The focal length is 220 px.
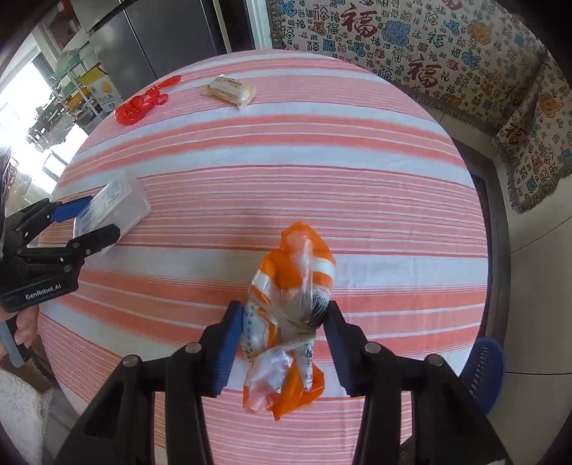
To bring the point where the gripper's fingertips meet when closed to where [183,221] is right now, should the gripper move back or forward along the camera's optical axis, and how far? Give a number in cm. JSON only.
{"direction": "forward", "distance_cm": 2.6}

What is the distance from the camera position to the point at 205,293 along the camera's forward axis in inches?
5.35

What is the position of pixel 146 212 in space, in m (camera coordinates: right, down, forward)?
(-0.117, -0.029, 0.160)

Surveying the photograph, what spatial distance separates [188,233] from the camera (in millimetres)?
152

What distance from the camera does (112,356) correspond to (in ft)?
0.394

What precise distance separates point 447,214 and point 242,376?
0.646 feet

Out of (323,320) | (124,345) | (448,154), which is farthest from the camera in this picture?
(448,154)

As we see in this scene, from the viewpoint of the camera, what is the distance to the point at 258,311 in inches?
4.16

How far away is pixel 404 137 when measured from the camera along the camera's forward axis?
17.6 centimetres

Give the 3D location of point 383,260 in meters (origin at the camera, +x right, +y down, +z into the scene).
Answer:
(0.067, 0.009, 0.136)

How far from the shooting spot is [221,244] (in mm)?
147

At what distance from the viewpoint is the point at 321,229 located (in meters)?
0.147

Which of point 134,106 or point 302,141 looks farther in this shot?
point 134,106

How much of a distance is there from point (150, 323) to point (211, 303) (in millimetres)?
52

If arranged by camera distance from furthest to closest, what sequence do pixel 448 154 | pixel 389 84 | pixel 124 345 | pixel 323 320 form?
1. pixel 389 84
2. pixel 448 154
3. pixel 124 345
4. pixel 323 320

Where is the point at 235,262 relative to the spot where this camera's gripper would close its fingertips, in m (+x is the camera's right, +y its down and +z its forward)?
(-0.032, -0.026, 0.014)

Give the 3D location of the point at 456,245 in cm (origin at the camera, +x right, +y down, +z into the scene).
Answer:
(13.9, -0.1, 13.5)

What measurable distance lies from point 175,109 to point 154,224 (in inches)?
6.96

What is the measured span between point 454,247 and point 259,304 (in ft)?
0.502

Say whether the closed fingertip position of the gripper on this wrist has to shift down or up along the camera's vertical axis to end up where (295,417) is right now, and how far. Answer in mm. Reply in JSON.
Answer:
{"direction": "down", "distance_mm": 68}

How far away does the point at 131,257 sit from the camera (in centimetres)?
14.9

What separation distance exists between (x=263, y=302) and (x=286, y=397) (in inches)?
2.07

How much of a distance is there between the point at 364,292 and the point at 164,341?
5.39 inches

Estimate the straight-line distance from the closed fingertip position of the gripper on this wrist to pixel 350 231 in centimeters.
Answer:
6.7

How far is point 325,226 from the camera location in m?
0.147

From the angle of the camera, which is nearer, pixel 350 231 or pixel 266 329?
pixel 266 329
